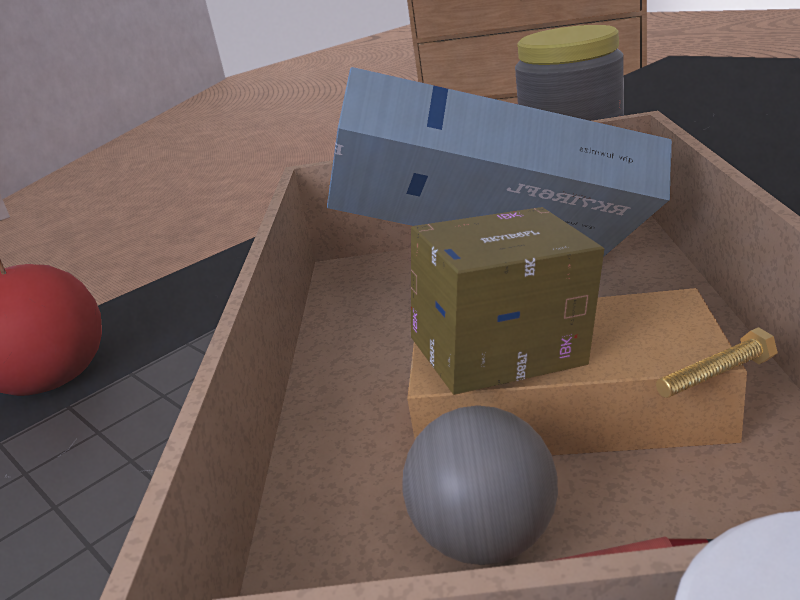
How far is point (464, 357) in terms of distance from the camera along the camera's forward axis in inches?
11.19

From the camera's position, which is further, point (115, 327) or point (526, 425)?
point (115, 327)

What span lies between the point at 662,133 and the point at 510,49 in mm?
1550

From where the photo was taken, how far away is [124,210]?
2.757 metres

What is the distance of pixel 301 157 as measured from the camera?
3.027 m

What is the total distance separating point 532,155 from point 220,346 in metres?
0.187

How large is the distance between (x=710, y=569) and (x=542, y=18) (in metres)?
1.922

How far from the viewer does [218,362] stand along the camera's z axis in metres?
0.291

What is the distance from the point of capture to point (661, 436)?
12.18 inches

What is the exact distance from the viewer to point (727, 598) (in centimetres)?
12.5

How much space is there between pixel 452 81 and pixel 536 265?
5.959 ft

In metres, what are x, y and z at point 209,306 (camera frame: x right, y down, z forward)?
(-0.133, 0.005, 0.513)

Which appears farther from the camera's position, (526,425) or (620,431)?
(620,431)

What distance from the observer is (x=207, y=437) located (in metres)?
0.267

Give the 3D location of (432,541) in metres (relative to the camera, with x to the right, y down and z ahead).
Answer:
(0.011, 0.085, 0.257)

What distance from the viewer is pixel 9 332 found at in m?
0.398

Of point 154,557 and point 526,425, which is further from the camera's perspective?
point 526,425
